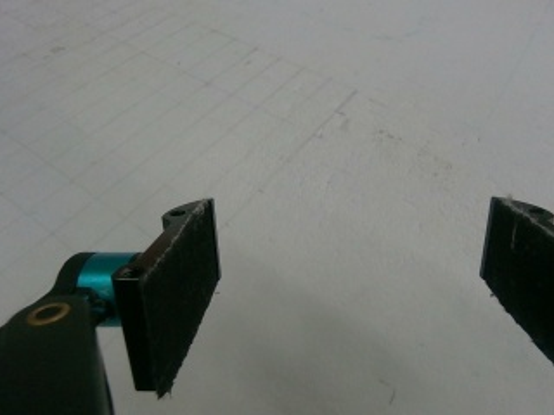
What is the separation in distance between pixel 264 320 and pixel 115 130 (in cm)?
13.5

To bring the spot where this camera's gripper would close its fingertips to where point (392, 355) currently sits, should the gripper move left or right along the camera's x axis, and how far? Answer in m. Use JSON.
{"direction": "right", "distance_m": 0.023}

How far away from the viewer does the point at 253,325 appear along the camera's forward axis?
5.59 inches

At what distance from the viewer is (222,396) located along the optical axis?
128 millimetres

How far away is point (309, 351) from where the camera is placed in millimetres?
135

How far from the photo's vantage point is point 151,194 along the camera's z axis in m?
0.182

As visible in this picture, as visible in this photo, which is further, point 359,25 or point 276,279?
point 359,25

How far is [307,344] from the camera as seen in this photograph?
0.448 feet

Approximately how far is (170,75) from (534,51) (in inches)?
9.70

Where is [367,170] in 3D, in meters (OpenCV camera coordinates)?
(0.046, -0.019, 0.186)

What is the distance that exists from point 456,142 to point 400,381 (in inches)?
5.11

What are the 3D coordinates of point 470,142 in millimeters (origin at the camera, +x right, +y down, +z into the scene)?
(105, -35, 195)

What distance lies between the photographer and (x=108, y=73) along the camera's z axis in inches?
9.54

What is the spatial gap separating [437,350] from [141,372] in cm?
10.7

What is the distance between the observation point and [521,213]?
82 mm

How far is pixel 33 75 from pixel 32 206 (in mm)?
108

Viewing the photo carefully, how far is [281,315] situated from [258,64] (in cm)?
16.7

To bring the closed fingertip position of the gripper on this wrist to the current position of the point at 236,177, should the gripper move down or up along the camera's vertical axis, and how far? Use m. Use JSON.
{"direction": "up", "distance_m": 0.023}

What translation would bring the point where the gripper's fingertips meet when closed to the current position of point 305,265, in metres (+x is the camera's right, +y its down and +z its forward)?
(-0.007, 0.016, 0.045)

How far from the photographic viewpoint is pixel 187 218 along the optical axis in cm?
8.9

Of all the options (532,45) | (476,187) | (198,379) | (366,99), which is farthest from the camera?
(532,45)

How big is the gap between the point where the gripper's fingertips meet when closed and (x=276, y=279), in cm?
5.0

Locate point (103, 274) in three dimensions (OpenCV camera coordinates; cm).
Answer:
(-3.4, 1.3, 7.7)

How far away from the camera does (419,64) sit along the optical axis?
239mm

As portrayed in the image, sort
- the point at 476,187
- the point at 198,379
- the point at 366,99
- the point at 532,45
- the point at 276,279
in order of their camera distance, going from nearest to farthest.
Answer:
the point at 198,379 < the point at 276,279 < the point at 476,187 < the point at 366,99 < the point at 532,45

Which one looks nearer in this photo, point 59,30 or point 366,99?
point 366,99

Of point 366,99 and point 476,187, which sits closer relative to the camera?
point 476,187
